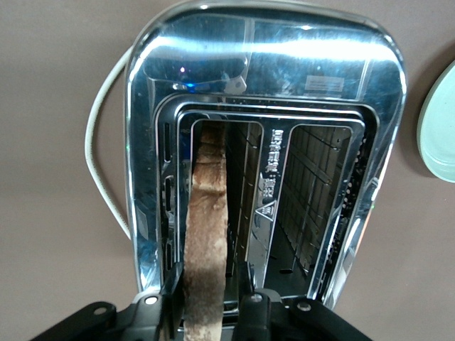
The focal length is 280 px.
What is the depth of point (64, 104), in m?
0.29
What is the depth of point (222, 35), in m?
0.12
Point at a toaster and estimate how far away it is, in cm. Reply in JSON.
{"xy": [302, 82], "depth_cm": 13.4}
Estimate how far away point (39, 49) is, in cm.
26.5
